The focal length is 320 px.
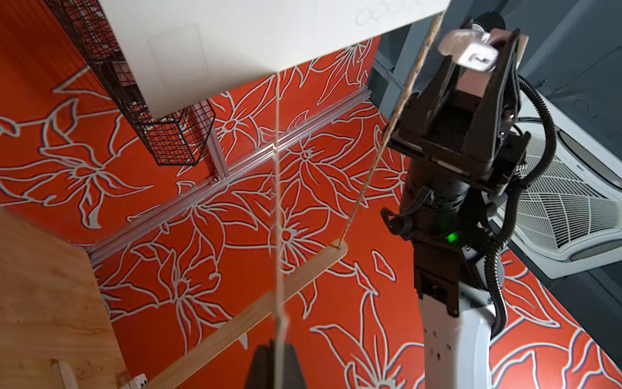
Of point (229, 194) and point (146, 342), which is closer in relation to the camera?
point (146, 342)

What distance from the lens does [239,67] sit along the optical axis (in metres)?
0.119

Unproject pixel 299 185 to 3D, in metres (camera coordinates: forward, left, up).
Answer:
(0.957, 0.038, 0.027)

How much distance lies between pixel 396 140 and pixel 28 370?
20.89 inches

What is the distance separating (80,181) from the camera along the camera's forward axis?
2.007 ft

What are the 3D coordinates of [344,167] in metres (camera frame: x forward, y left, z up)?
(0.991, -0.098, 0.079)

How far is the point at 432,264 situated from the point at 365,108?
0.798 m

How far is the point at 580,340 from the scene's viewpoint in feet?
2.817

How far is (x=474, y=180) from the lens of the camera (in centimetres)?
26.5

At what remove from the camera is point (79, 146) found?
1.807ft

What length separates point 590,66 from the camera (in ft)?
7.173

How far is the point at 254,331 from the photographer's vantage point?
79.5cm

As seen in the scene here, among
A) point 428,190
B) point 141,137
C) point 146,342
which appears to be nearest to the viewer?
point 428,190

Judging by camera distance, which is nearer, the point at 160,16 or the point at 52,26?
the point at 160,16

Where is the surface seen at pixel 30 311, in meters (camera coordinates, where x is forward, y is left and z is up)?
(0.454, 0.426, -0.167)

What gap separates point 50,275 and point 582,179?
2.337m

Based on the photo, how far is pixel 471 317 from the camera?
1.118 ft

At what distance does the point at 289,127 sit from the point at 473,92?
0.752 metres

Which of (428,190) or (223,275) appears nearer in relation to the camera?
(428,190)

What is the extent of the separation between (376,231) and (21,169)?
2.644 ft

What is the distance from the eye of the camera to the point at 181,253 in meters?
0.851

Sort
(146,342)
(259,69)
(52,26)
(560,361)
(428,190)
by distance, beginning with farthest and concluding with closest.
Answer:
(560,361), (146,342), (52,26), (428,190), (259,69)

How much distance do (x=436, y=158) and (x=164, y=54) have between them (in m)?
0.225
